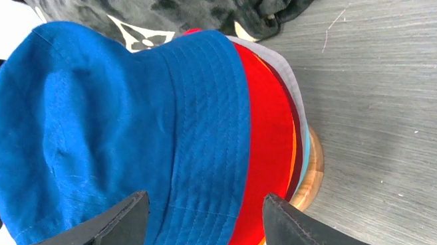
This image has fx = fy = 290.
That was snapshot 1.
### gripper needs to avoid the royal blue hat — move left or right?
Right.

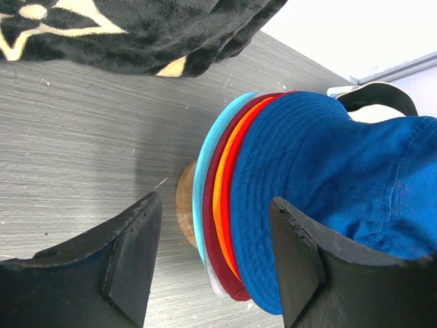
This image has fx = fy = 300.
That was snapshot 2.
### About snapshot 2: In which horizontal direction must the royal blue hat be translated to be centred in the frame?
Left.

